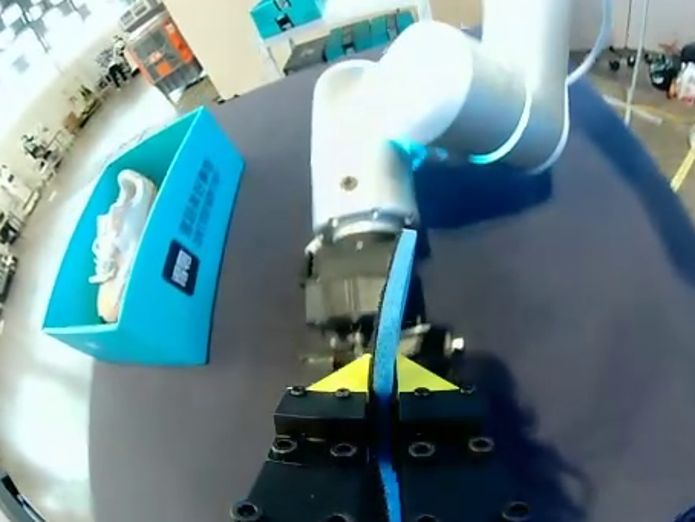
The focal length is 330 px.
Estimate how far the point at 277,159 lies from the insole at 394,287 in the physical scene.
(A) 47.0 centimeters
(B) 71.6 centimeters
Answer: (A)
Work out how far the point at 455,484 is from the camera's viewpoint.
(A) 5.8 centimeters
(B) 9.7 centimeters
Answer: (A)
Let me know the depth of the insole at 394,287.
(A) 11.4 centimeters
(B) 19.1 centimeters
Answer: (A)
